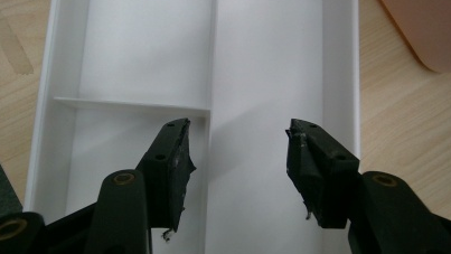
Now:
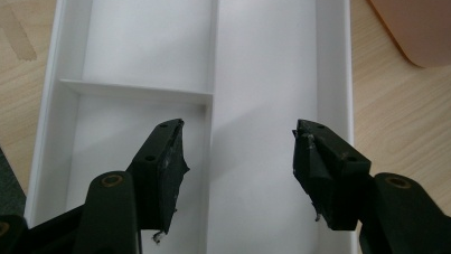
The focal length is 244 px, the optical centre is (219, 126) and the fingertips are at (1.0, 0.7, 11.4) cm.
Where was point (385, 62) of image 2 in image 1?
[398, 67]
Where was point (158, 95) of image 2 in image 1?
[155, 109]
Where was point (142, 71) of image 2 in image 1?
[139, 82]
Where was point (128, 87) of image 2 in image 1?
[122, 103]
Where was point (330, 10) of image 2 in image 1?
[339, 12]
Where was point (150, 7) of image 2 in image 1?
[147, 14]
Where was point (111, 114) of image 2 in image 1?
[108, 127]
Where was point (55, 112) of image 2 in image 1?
[50, 130]
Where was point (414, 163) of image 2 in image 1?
[427, 176]
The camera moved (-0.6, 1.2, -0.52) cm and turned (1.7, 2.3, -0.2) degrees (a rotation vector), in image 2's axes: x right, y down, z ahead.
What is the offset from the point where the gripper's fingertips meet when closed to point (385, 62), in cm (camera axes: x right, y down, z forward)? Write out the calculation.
Same point in image 1: (398, 67)
Lens distortion: small
Corrected for the turn = (398, 67) rotated by (-1.7, -2.3, 0.2) degrees = (382, 77)
Parallax in y = 77 - 62 = 15 px
Pixels from centre = 77 - 126 = -49 px
Depth = (focal length * move down - pixels from centre * move ahead) / parallax = (244 * 1.2 - (-49) * (-0.52)) / 15 = (292.8 - 25.48) / 15 = 267.32 / 15 = 17.8 cm
Right of the camera ≈ 12.2 cm
Down from the camera ≈ -4.8 cm
From the fingertips = (right, down, depth) - fingertips = (12.2, -4.8, 17.8) - (1.0, 0.7, 11.4) = (11.2, -5.5, 6.4) cm
Between the fingers? no
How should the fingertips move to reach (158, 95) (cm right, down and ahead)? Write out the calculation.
Same point in image 1: (155, 109)
Lens distortion: small
Corrected for the turn = (155, 109) rotated by (-1.7, -2.3, 0.2) degrees = (145, 116)
Parallax in y = 116 - 95 = 21 px
Pixels from centre = 116 - 126 = -10 px
Depth = (focal length * move down - pixels from centre * move ahead) / parallax = (244 * 1.2 - (-10) * (-0.52)) / 21 = (292.8 - 5.2) / 21 = 287.6 / 21 = 13.7 cm
Right of the camera = (x - centre x) * depth / focal length = (158 - 219) * 13.7 / 244 = -3.4 cm
Down from the camera = (y - centre y) * depth / focal length = (95 - 126) * 13.7 / 244 = -1.7 cm
From the fingertips = (right, down, depth) - fingertips = (-3.4, -1.7, 13.7) - (1.0, 0.7, 11.4) = (-4.4, -2.4, 2.3) cm
Between the fingers? no
